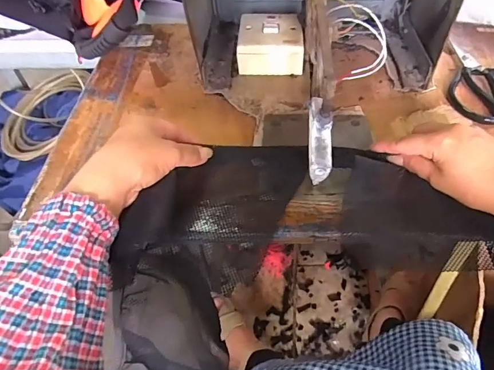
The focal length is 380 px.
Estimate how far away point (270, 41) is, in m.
0.51
